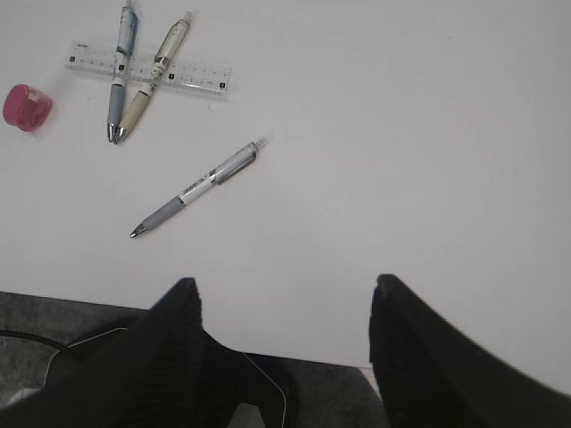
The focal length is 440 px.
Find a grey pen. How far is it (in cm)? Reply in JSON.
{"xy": [246, 155], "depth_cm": 39.8}
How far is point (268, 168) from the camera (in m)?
0.405
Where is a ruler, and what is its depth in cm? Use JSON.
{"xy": [185, 75], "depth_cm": 41.8}
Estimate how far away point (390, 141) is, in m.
0.403
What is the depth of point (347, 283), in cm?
38.1
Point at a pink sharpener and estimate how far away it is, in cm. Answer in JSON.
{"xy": [27, 109], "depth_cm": 40.5}
